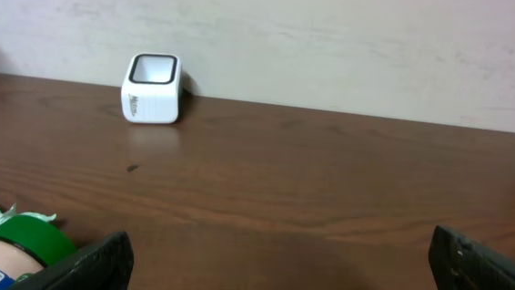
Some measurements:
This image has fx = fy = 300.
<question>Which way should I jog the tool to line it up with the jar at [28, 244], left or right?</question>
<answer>left</answer>
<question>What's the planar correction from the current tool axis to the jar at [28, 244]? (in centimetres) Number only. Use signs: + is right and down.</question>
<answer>[-17.5, 7.7]</answer>
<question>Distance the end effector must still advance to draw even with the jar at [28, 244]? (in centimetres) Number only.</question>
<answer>8.6</answer>
